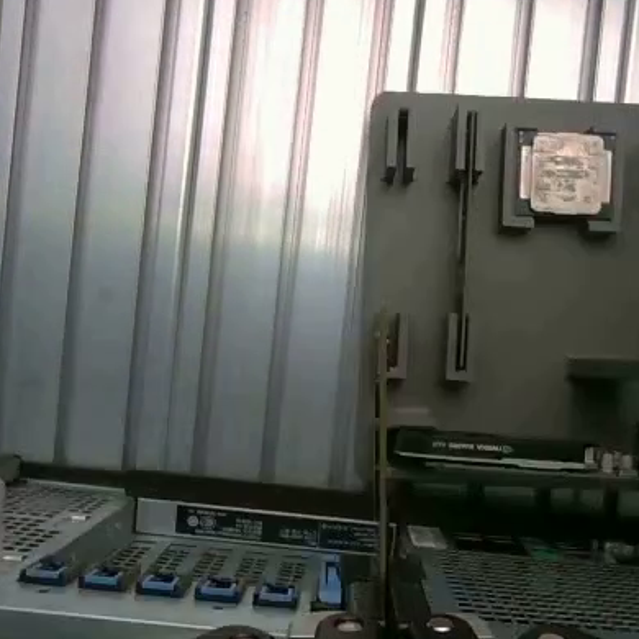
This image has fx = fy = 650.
Operator: the depth at the square silver processor chip? Round it. Reply in plain English.
Robot: 34 cm from the camera.
Operator: Would a 11 cm slot accommodate the square silver processor chip widthwise? Return a boolean.
Robot: true
